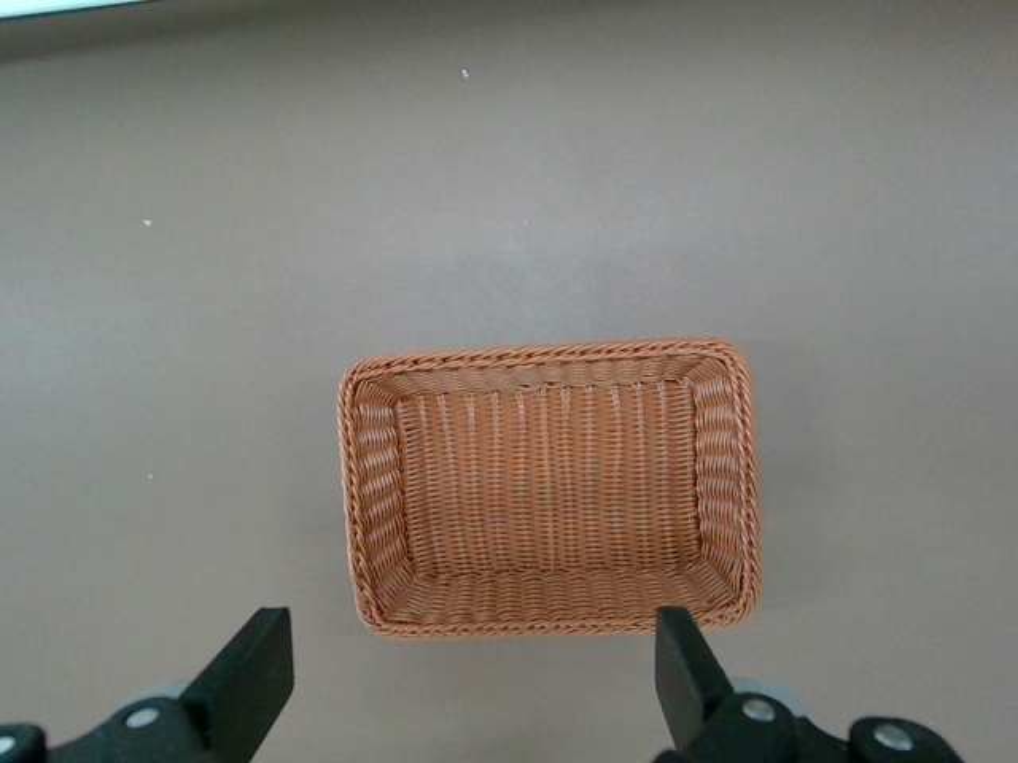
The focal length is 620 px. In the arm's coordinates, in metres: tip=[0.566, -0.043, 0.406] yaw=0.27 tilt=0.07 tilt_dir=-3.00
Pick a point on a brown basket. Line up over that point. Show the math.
Brown basket: at (551, 353)
Where the gripper would land: (533, 420)
Offset right in the image ≈ 0.017 m
Offset up in the image ≈ 0.063 m
Image right, in the arm's axes = (cos(yaw), sin(yaw)) = (cos(0.27), sin(0.27)) = (0.964, 0.267)
Image up, in the arm's axes = (-sin(yaw), cos(yaw)) = (-0.267, 0.964)
Move = offset right * image right + offset up * image up = 0.017 * (0.964, 0.267) + 0.063 * (-0.267, 0.964) = (0.000, 0.065) m
New position = tip + move = (0.566, -0.043) + (0.000, 0.065) = (0.566, 0.022) m
Distance to move = sqrt(0.000^2 + 0.065^2) = 0.065 m
Lined up to begin with (within 0.02 m)? 0.065 >= 0.02, so no
